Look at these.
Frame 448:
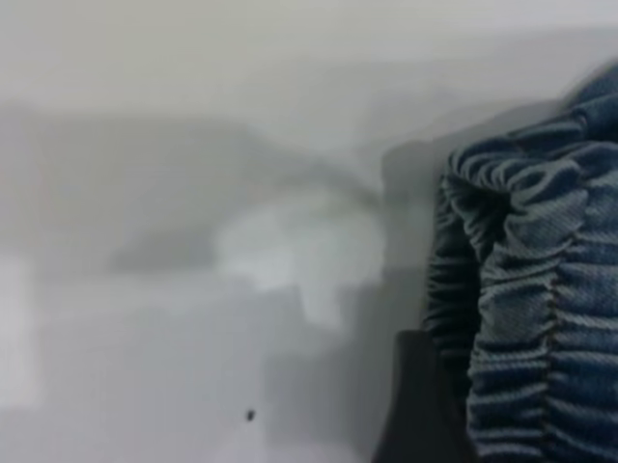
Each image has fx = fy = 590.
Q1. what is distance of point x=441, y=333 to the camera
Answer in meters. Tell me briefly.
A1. Point x=441, y=333 sits about 0.16 m away.

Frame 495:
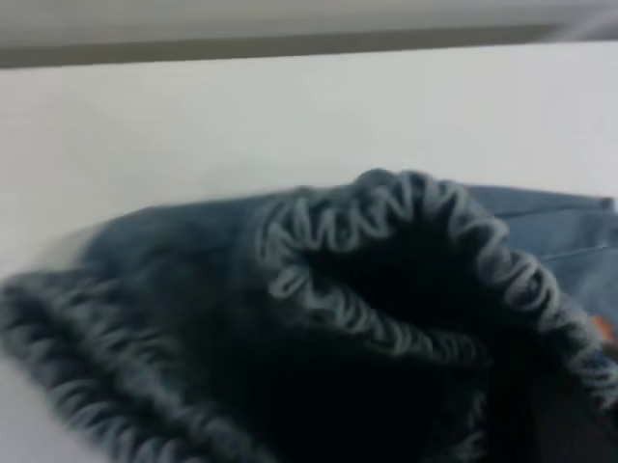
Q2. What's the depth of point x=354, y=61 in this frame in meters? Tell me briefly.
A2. 0.32 m, roughly.

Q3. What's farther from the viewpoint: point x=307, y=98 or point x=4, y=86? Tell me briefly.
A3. I'd go with point x=307, y=98.

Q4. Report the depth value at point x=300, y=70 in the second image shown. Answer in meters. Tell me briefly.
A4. Approximately 0.30 m.

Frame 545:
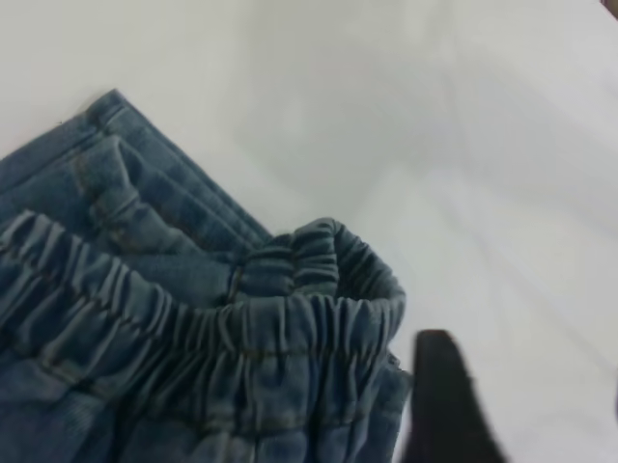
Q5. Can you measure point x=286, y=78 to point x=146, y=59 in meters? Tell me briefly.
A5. Close to 0.07 m.

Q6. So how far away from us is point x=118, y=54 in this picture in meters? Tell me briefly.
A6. That's 0.26 m.

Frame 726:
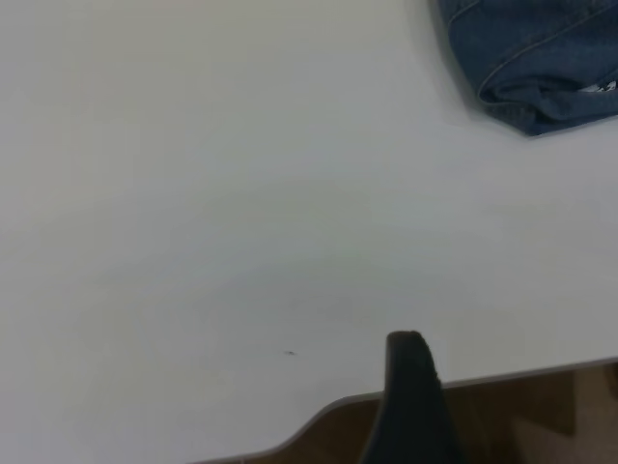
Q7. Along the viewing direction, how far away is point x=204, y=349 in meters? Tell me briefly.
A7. The depth is 0.40 m.

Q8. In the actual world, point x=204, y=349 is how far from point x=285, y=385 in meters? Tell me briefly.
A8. I get 0.06 m.

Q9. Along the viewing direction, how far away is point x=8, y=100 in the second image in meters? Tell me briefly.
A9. Maybe 0.23 m.

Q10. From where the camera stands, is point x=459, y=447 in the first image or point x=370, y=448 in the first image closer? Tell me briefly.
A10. point x=459, y=447 in the first image

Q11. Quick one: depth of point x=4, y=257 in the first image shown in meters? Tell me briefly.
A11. It's roughly 0.14 m from the lens.

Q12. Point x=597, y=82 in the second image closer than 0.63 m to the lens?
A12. Yes.

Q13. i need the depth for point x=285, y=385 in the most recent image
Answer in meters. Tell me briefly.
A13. Close to 0.39 m.

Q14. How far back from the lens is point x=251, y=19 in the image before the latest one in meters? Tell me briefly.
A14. It's about 0.30 m away.

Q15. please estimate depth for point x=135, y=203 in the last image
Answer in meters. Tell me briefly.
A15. 0.47 m from the camera.

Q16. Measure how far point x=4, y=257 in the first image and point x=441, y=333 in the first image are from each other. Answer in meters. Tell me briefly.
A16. My estimate is 0.11 m.

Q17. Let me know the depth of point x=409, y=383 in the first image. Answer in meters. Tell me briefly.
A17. 0.10 m, roughly.

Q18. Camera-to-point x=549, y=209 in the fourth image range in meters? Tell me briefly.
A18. Close to 0.46 m.

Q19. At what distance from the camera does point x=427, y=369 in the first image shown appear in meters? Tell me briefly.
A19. Around 0.11 m.

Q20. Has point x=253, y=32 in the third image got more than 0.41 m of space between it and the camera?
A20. No.

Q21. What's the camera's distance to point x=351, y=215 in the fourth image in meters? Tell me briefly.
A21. Maybe 0.46 m.

